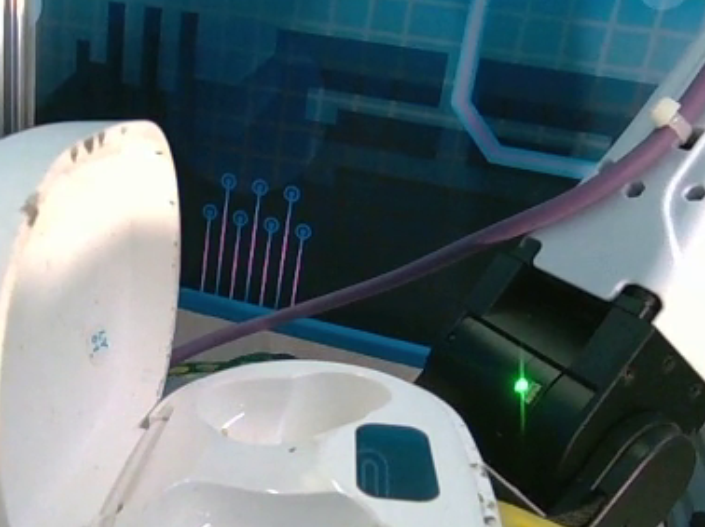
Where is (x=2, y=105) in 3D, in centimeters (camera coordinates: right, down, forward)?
(-39.8, -18.1, 79.7)

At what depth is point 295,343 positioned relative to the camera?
0.73 metres

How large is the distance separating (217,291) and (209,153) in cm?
16.0

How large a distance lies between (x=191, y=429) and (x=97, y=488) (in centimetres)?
1.1

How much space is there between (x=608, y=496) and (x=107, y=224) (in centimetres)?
17.9

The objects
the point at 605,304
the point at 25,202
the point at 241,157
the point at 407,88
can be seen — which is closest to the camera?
the point at 25,202

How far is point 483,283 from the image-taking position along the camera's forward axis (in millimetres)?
264

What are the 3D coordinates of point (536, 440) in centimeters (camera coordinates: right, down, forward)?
(5.4, 5.2, 21.9)

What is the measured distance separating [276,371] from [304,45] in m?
0.68

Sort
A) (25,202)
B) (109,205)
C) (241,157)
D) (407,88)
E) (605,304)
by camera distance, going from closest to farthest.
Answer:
(25,202)
(109,205)
(605,304)
(407,88)
(241,157)

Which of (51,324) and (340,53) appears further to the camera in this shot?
(340,53)

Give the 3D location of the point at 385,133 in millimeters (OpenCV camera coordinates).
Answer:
(32, -131, 741)

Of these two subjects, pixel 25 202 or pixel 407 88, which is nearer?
pixel 25 202

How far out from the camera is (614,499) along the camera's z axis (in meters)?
0.21

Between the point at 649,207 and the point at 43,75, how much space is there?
2.471ft

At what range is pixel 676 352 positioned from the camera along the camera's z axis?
22.2 centimetres

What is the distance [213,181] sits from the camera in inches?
31.40

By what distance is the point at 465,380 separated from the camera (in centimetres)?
24.5

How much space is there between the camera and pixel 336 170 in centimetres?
76.3

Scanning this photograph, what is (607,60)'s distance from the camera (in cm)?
67.9

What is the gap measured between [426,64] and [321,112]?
115mm

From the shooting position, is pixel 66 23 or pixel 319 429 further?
pixel 66 23

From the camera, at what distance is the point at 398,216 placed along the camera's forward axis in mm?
762
